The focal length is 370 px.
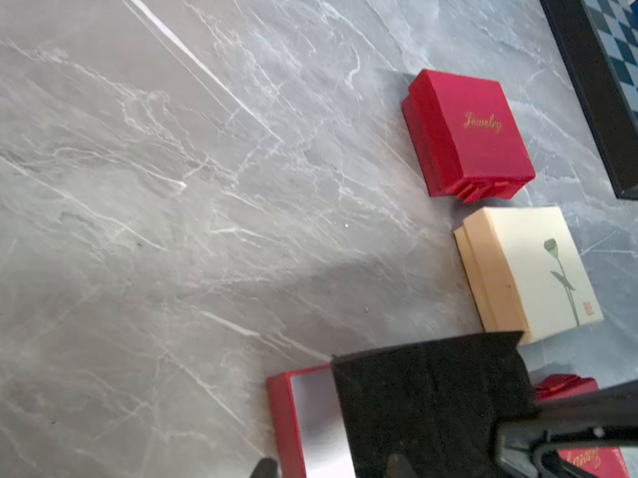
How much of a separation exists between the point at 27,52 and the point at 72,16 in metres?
0.03

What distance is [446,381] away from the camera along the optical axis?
0.13 m

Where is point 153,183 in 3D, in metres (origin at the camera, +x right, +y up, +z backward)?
(-0.086, 0.026, -0.202)

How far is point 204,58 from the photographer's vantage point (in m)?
0.24

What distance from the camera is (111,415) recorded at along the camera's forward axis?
0.16m

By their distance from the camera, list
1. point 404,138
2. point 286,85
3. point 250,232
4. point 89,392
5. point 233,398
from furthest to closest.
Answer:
point 404,138, point 286,85, point 250,232, point 233,398, point 89,392

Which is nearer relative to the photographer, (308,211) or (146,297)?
(146,297)

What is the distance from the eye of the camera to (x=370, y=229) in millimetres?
250

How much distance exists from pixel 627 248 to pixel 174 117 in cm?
45.2

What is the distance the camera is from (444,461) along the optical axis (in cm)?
12.5

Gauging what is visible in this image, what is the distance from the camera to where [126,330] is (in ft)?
0.56

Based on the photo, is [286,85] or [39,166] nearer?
[39,166]

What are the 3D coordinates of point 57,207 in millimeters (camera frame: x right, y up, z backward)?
(-120, 13, -179)

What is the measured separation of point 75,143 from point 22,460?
133mm

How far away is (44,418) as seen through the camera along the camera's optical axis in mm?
149

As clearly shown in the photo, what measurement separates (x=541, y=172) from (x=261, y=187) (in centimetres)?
29.1

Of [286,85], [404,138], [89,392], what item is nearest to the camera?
[89,392]

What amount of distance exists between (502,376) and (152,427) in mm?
147

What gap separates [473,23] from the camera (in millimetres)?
405

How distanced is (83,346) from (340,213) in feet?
0.50

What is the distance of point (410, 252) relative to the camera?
258 mm

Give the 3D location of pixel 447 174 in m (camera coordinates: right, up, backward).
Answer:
(0.092, 0.042, -0.264)

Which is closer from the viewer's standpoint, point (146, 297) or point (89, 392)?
point (89, 392)
